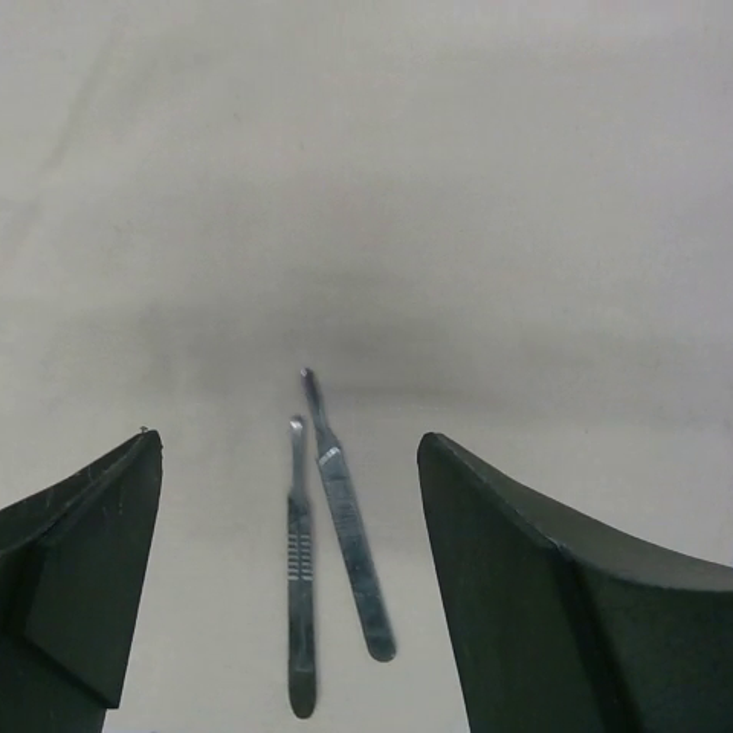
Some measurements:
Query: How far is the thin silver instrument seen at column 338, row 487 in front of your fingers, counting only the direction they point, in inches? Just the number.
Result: 1.0
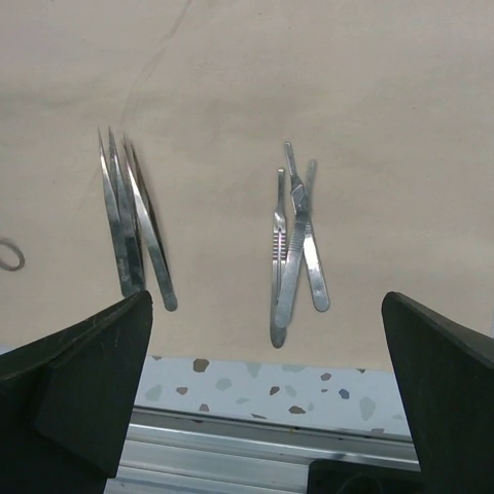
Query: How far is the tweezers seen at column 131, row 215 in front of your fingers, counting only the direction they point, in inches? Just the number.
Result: 5.3
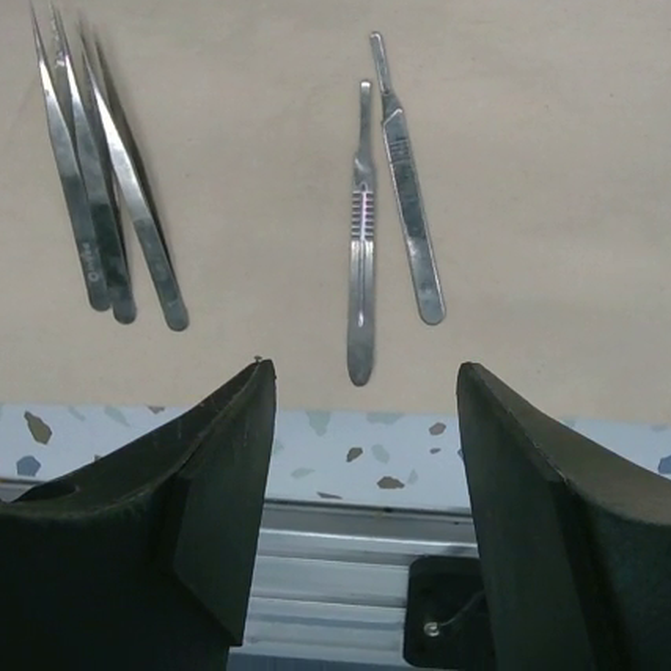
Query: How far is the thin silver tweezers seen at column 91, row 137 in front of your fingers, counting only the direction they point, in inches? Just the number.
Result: 5.4
